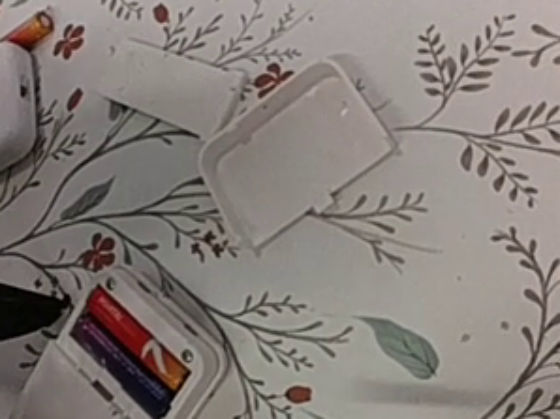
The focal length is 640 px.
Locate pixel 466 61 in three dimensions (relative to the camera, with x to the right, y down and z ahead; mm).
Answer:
(55, -45, 182)

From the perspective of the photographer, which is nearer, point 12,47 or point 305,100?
point 305,100

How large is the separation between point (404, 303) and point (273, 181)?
0.056 metres

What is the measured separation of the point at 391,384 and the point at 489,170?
66mm

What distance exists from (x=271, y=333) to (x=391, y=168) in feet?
0.202

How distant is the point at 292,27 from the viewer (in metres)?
0.211

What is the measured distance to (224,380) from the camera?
19.6cm

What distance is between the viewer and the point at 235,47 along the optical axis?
0.219m

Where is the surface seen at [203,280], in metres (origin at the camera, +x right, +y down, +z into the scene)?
(-0.025, 0.023, 0.207)

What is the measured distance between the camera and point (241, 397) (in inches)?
7.59

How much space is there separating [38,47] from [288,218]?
151 mm

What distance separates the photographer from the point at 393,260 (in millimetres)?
181

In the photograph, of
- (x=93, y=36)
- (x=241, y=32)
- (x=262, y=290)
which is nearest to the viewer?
(x=262, y=290)

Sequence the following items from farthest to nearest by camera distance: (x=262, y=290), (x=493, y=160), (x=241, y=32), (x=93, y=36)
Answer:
(x=93, y=36) > (x=241, y=32) > (x=262, y=290) > (x=493, y=160)

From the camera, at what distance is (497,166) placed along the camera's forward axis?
0.567 feet

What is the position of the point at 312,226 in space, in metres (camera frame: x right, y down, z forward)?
(0.010, 0.005, 0.194)

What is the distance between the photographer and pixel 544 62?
172mm

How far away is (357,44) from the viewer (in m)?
0.199

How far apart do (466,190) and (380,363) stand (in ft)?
0.179

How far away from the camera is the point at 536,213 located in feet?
0.544

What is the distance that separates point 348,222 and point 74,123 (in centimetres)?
12.4

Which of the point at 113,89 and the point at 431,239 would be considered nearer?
the point at 431,239

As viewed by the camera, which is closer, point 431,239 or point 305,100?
point 431,239
